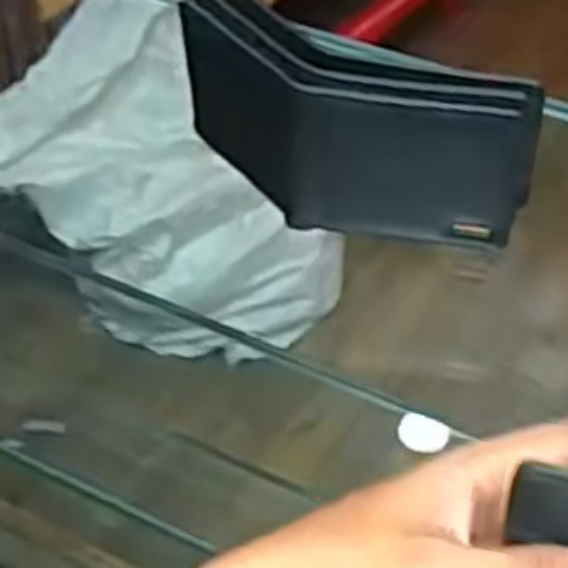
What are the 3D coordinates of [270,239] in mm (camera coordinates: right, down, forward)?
(-22, -79, 2030)

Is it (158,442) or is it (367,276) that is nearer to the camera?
(158,442)

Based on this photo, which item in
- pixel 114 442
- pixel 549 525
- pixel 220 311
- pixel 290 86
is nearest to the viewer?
pixel 549 525

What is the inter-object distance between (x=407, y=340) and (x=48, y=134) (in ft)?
2.479

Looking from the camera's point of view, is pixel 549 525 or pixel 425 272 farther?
pixel 425 272

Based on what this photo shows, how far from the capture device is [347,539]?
1.234ft

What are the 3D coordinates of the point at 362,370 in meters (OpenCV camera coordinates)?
(0.151, 0.167, 2.172)

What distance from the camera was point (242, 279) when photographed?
2032 mm

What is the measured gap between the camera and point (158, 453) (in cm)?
183.5

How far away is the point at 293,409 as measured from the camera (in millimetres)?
1854

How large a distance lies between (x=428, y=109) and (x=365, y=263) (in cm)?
159.9

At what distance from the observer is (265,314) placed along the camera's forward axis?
206.2cm

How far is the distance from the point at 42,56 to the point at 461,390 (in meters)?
0.960

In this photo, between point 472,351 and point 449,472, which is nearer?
point 449,472

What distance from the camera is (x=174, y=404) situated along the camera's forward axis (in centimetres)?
182.9

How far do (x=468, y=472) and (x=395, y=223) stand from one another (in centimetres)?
23.7

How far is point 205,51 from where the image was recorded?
62.6cm

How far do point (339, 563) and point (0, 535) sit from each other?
1237mm

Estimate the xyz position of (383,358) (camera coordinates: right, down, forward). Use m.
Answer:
(0.191, 0.143, 2.161)

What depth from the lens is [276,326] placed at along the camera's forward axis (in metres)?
2.075

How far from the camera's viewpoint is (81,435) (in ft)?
5.782

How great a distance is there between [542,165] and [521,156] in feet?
4.912

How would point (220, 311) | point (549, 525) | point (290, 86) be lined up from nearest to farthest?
point (549, 525) → point (290, 86) → point (220, 311)
